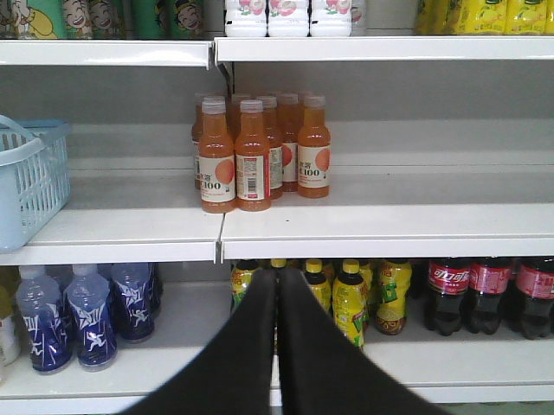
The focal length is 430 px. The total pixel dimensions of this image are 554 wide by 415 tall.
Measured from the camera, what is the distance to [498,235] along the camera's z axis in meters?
0.693

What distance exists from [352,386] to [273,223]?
0.675 m

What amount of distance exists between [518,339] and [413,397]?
101.2 cm

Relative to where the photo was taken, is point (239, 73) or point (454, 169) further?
point (454, 169)

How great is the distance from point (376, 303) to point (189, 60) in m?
0.632

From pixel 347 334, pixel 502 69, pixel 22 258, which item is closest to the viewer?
pixel 22 258

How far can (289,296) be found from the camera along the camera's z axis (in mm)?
99

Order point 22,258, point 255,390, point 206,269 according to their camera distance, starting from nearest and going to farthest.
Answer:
point 255,390
point 22,258
point 206,269

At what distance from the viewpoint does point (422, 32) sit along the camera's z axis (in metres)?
0.852

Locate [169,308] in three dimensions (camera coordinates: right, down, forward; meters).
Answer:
(-0.248, 0.270, 1.010)

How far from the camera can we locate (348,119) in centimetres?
97.8

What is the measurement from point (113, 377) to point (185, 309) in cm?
23.2

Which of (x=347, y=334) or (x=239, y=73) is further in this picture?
(x=239, y=73)

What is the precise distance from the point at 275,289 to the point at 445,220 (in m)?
0.711

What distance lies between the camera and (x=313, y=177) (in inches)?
33.11

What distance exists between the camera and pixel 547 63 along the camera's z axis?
0.935m

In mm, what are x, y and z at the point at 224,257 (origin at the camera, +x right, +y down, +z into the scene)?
(-80, 102, 682)

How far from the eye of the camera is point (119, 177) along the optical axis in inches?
38.39

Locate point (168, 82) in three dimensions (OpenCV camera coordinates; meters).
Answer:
(-0.233, -0.242, 0.938)

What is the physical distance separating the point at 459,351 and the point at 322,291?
0.324 meters

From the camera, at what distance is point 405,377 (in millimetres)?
809

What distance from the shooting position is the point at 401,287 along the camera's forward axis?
0.877 m
